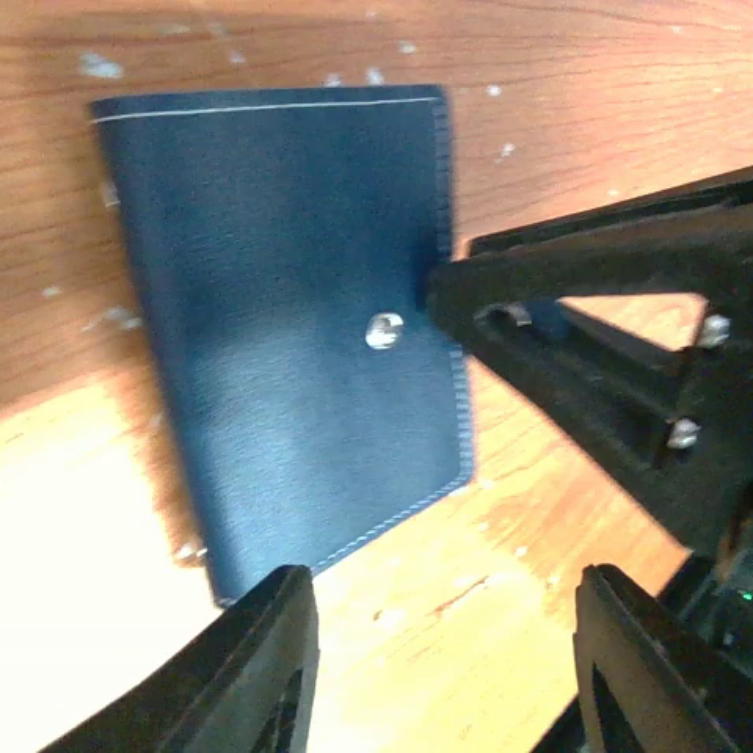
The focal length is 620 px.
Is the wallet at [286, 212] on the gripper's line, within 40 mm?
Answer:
no
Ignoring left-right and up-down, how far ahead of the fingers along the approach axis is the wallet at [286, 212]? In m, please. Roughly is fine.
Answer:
0.05
